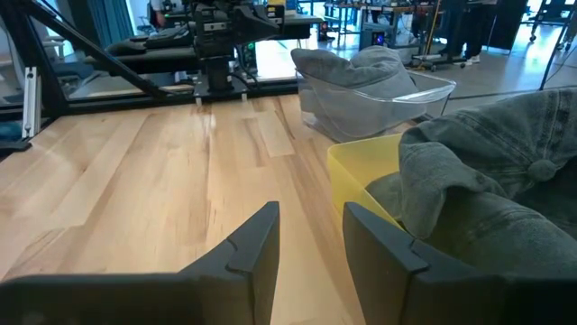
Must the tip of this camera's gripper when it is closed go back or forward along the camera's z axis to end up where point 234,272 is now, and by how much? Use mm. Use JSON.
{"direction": "back", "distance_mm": 51}

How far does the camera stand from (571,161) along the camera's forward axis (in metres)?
0.21

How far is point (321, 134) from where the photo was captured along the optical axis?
526 mm

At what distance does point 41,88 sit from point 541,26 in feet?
19.39

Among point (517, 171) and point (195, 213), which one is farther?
point (195, 213)

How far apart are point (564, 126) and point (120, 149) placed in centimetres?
56.2

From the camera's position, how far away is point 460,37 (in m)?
4.07

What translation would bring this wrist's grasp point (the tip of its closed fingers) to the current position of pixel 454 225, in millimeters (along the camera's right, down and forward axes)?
(106, 24, 93)

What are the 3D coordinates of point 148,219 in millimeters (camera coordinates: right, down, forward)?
(-160, 65, 338)

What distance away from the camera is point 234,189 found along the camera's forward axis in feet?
1.26

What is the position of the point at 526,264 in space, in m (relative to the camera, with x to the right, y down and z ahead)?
(0.134, 0.056, 0.162)

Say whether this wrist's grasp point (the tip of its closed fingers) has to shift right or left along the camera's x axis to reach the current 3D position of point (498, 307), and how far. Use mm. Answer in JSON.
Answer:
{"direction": "right", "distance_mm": 19}

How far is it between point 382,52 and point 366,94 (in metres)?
0.15

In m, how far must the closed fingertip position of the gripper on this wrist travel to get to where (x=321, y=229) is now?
0.22

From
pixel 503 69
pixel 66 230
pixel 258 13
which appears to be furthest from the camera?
pixel 503 69

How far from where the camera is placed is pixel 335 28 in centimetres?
456.7

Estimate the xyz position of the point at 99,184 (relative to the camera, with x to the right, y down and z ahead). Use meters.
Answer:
(-0.261, 0.029, 0.406)

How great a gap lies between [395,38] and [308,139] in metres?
4.39

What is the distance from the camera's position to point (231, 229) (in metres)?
0.32

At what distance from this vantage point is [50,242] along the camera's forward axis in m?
0.31

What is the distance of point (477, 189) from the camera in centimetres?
19.9

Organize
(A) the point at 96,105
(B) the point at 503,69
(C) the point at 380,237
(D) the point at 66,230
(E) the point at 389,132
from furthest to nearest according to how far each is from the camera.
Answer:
1. (B) the point at 503,69
2. (A) the point at 96,105
3. (E) the point at 389,132
4. (D) the point at 66,230
5. (C) the point at 380,237

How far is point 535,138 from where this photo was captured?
21.8cm

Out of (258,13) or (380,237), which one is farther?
(258,13)

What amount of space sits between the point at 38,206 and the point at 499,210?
486mm

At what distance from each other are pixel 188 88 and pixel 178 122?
169 mm

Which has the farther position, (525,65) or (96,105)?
(525,65)
